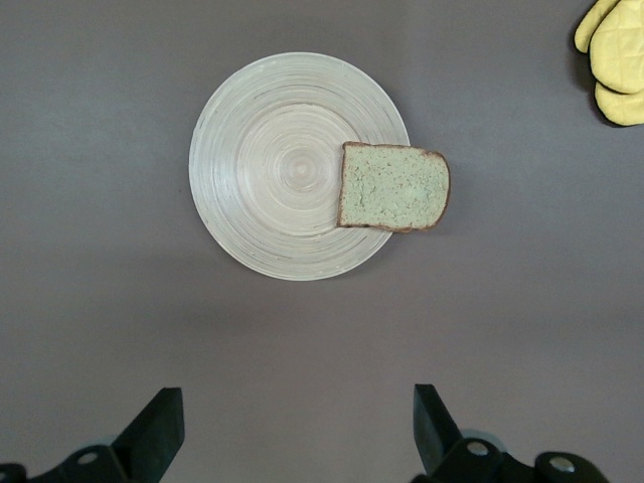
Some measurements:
Give a pixel on the bread, and its distance along the optical axis in cm.
(393, 186), 50.5 cm
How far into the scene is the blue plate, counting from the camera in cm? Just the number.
Can't see any blue plate
From this vantage point, how far off is pixel (614, 415) in cm? Just the number.
59.2
Where in the image can you see the plate?
(272, 170)
